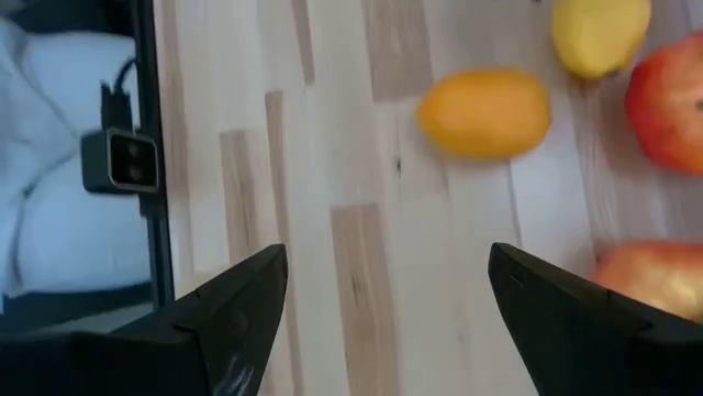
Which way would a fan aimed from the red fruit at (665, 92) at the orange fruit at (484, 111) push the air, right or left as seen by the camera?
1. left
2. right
1
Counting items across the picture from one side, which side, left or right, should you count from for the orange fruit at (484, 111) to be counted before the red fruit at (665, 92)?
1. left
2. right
1
